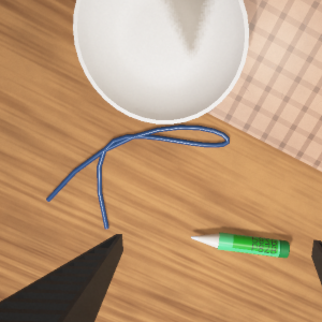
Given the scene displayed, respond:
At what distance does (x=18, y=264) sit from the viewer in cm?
37.0

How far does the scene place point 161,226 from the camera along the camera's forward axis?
329 millimetres

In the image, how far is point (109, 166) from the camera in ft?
1.04

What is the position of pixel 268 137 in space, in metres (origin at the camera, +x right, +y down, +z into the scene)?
(0.095, -0.020, 0.280)

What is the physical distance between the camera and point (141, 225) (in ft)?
1.09

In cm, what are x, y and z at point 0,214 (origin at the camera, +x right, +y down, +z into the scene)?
(-15.5, 5.2, 35.3)

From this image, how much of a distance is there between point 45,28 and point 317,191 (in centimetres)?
27.5

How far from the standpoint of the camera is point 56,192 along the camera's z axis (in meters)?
0.33

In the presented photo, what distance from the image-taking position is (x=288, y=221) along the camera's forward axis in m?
0.30

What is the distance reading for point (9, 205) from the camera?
0.35 meters

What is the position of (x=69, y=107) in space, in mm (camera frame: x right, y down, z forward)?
(-78, -47, 305)

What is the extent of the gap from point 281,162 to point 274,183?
0.069ft

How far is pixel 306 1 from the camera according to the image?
241 millimetres

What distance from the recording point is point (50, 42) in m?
0.29
